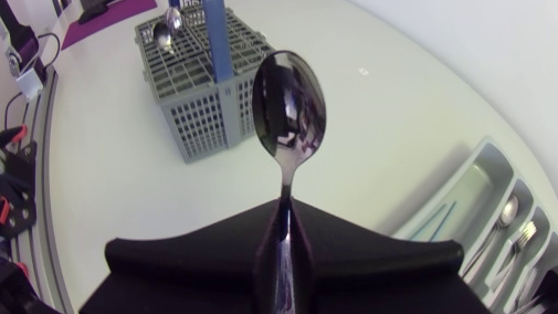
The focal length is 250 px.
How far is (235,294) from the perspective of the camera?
4.3 cm

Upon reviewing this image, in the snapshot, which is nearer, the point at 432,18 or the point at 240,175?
the point at 240,175

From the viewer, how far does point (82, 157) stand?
12.47 inches

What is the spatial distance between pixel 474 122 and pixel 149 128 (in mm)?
611

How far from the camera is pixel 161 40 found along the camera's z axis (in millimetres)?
275

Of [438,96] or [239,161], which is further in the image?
[438,96]

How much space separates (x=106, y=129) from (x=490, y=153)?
638 millimetres

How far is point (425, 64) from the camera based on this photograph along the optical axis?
1.641 ft

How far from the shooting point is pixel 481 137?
0.38m

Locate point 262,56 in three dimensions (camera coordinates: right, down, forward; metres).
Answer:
(-0.019, -0.112, 0.267)

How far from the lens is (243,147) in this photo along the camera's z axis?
13.57 inches

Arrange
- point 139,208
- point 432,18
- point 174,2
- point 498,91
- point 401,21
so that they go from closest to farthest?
point 139,208, point 174,2, point 498,91, point 432,18, point 401,21

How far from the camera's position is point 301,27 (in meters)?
0.55

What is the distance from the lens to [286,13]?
1.912ft

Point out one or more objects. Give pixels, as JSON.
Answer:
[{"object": "spoon", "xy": [288, 118]}]

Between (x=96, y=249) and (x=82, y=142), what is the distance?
0.19 metres

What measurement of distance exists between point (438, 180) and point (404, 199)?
7.5cm

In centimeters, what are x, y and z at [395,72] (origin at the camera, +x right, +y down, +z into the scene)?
(24.3, -17.5, 46.6)
